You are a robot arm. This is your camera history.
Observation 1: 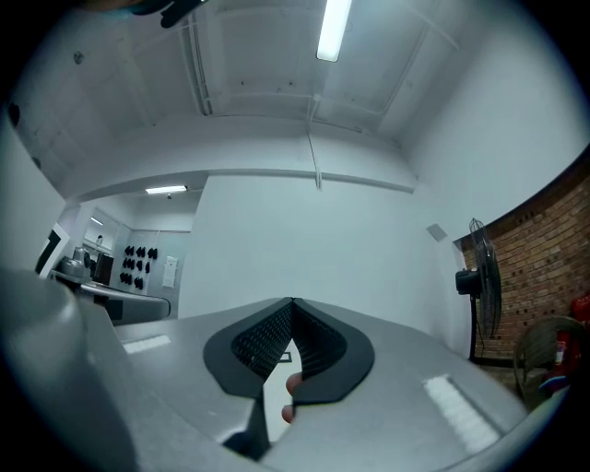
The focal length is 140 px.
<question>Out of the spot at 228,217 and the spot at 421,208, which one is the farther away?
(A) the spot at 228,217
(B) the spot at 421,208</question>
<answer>(B) the spot at 421,208</answer>
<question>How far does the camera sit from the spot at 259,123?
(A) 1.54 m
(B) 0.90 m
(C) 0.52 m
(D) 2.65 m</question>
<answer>(A) 1.54 m</answer>
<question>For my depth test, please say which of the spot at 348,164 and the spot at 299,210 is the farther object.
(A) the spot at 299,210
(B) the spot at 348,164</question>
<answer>(B) the spot at 348,164</answer>
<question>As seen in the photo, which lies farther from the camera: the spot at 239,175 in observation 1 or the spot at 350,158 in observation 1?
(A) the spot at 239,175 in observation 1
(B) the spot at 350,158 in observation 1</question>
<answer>(B) the spot at 350,158 in observation 1</answer>
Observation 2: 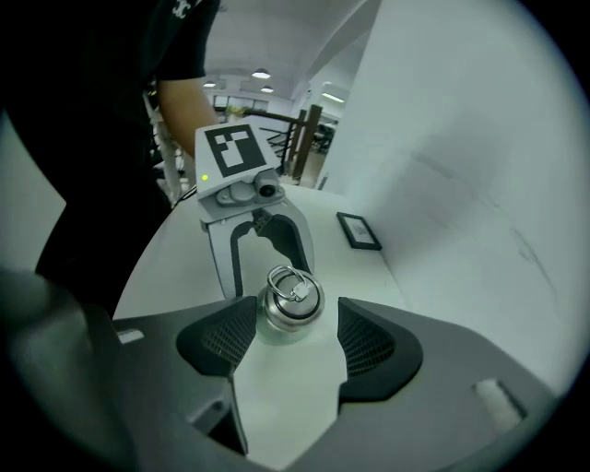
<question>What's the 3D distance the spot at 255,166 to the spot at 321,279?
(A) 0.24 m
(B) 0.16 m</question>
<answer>(A) 0.24 m</answer>
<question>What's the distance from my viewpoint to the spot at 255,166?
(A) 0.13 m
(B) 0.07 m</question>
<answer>(A) 0.13 m</answer>
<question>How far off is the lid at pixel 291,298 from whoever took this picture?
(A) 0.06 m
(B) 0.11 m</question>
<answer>(B) 0.11 m</answer>
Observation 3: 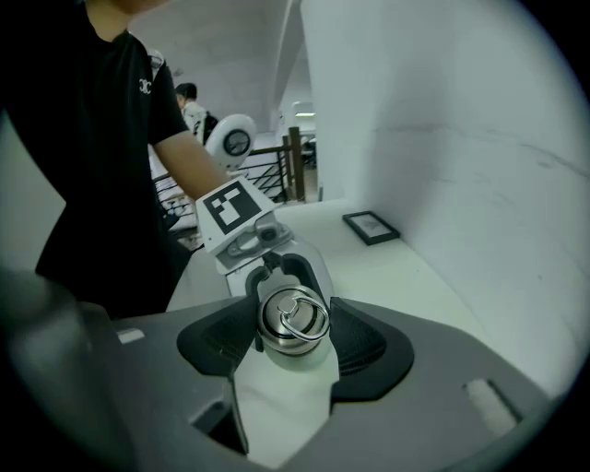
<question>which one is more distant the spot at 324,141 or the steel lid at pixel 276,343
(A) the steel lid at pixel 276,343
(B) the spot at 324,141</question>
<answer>(B) the spot at 324,141</answer>
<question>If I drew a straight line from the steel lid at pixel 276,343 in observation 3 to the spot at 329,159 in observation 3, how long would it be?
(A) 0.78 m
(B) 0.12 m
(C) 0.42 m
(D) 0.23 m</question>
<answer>(A) 0.78 m</answer>
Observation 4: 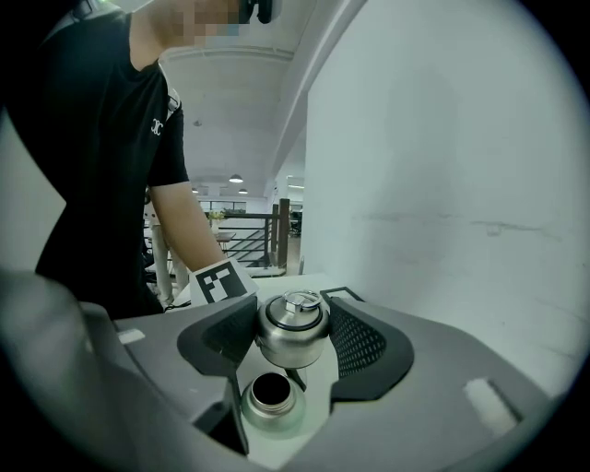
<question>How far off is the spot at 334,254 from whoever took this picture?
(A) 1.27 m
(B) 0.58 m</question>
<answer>(B) 0.58 m</answer>
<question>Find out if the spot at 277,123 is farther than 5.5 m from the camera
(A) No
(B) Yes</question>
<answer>(A) No</answer>
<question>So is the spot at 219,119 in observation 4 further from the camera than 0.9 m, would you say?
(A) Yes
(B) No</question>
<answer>(A) Yes</answer>
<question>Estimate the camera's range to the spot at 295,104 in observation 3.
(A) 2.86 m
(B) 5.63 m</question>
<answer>(A) 2.86 m</answer>
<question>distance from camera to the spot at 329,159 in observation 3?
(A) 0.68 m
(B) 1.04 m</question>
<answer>(A) 0.68 m</answer>
